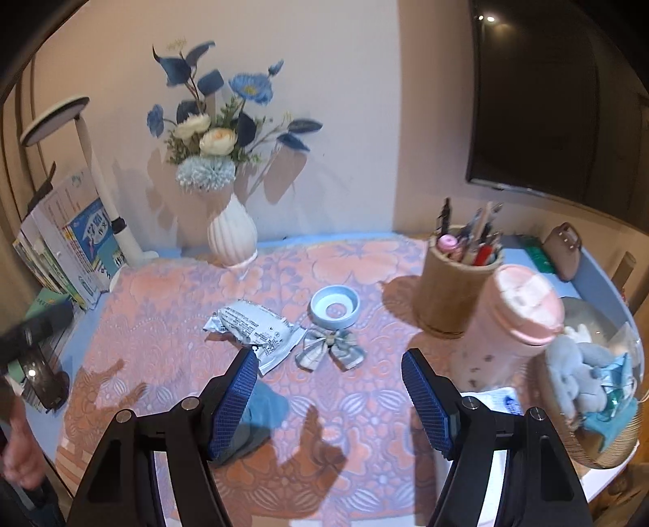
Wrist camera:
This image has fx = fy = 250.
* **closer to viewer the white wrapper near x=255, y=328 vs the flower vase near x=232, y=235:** white wrapper
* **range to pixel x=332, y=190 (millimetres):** 447
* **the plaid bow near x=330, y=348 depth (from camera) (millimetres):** 298
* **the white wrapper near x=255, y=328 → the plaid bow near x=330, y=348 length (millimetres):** 93
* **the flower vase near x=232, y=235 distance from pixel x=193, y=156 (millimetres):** 151
